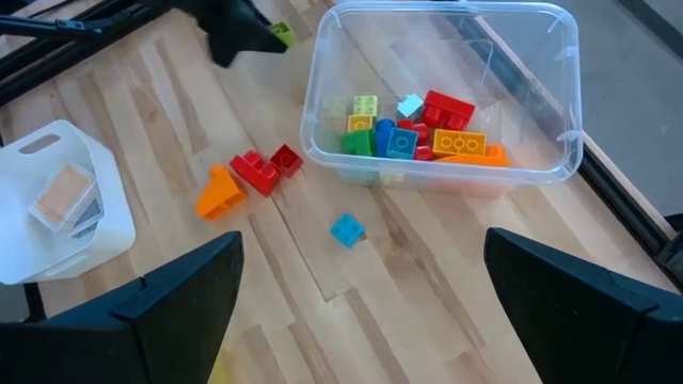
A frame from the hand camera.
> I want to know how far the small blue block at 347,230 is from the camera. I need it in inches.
Looks like 17.3 inches.
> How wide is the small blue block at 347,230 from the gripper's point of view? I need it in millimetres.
Roughly 34 millimetres.
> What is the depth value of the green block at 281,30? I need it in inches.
Its depth is about 17.7 inches.
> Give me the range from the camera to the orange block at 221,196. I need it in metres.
The camera is 0.464 metres from the orange block at 221,196.
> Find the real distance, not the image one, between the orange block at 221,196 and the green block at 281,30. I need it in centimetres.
Estimated: 23.2 centimetres.
